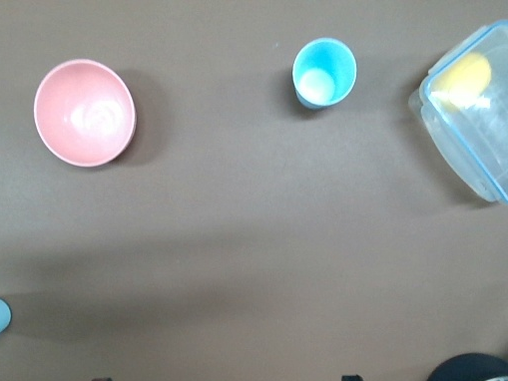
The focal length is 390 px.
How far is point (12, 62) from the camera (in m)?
0.54
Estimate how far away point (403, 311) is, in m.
0.58
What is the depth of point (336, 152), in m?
0.55
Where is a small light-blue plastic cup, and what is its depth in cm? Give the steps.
Position in the image: (324, 69)
Edges: (316, 39), (332, 104)
Size in the image = sqrt((332 - 316)^2 + (104 - 39)^2) = 67 px
Real size: about 8.5 cm
Distance = focal length * real size / size in the image = 390 * 8.5 / 67 = 49.5 cm
